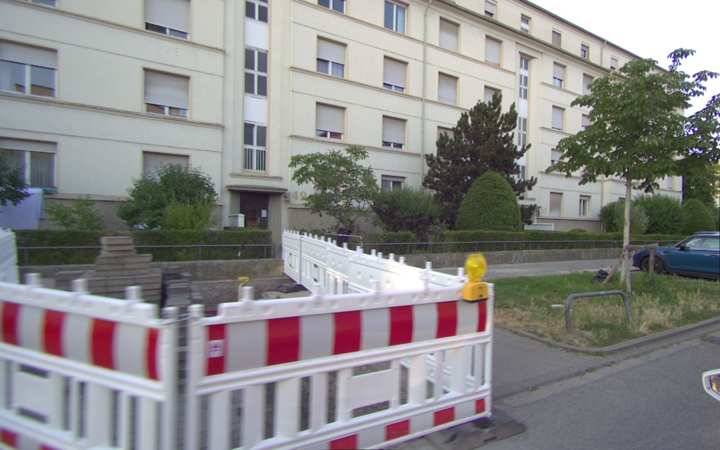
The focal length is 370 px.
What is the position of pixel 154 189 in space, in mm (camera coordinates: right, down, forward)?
(-6429, -1122, 11379)

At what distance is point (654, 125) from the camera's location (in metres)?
7.40

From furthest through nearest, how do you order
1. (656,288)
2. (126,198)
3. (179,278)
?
(126,198)
(656,288)
(179,278)

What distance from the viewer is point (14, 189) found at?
35.6ft

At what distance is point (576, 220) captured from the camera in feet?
94.1

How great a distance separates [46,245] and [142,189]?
15.6ft

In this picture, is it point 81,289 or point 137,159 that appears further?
point 137,159

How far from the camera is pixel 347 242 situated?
434 inches

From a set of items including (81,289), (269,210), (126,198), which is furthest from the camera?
(269,210)

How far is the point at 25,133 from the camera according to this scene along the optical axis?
1222 centimetres

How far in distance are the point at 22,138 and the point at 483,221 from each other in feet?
56.0

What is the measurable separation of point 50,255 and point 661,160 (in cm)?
1259

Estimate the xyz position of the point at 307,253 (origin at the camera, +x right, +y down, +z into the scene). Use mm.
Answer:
(-1074, 476, 7149)

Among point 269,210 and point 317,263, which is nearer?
point 317,263

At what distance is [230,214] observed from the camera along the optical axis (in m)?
14.0

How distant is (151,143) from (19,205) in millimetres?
4459

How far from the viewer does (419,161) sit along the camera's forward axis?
812 inches

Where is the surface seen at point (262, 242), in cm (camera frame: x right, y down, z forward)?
(-259, 38, 955)

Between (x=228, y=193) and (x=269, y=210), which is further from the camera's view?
(x=269, y=210)

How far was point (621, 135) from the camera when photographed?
325 inches

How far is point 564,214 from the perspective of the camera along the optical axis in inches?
1096

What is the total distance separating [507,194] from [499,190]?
0.46 meters

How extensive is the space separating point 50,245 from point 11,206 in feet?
22.4
